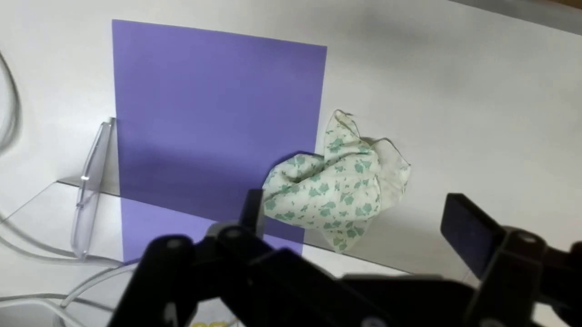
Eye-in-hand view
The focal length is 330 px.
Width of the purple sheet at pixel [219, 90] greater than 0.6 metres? No
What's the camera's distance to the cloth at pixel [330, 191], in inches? Depth: 17.2 inches.
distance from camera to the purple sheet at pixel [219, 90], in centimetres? Approximately 42.6 centimetres.
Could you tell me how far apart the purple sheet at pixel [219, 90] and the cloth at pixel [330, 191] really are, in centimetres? Best guess: 19.4 centimetres.
